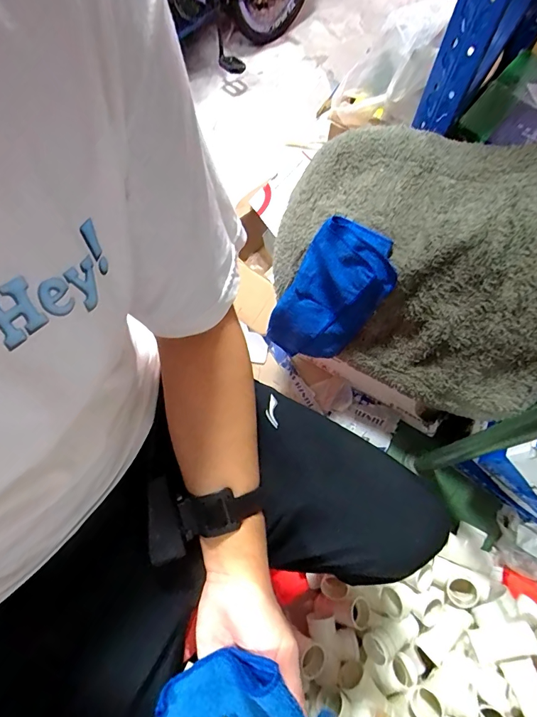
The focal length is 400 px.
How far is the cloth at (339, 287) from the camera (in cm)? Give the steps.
Edges: (366, 227), (293, 356)
Actual size ≈ 27.8 cm
Size in pixels = √((366 - 293)² + (356 - 227)²) = 148 px
Distance = focal length × actual size / size in pixels = 400 × 27.8 / 148 = 75.1 cm
